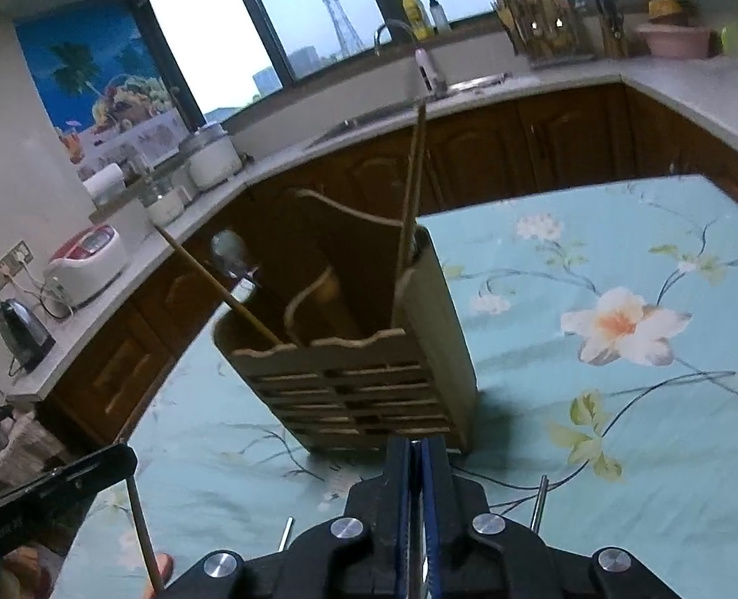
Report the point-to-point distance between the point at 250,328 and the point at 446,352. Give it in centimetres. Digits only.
13.7

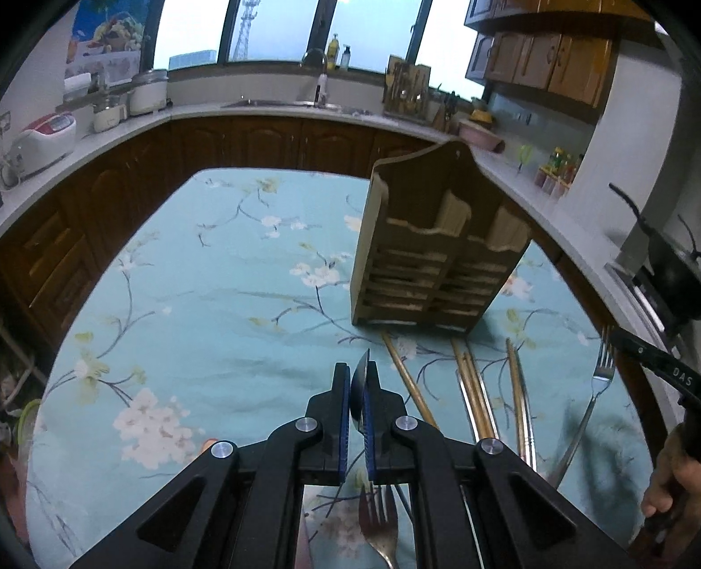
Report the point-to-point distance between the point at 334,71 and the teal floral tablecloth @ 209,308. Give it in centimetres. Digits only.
207.7

